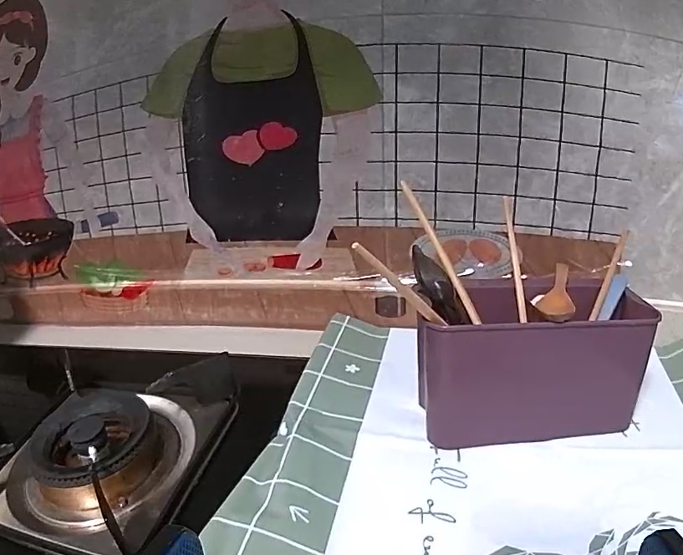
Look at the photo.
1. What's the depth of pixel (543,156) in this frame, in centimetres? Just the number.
47.6
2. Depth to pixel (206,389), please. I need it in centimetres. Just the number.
42.9
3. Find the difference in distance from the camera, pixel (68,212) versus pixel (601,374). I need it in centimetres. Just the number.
28.1
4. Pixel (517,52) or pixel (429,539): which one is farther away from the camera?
pixel (517,52)
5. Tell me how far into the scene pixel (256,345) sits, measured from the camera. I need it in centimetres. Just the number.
56.1
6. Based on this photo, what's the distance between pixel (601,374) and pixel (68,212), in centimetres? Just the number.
65.6
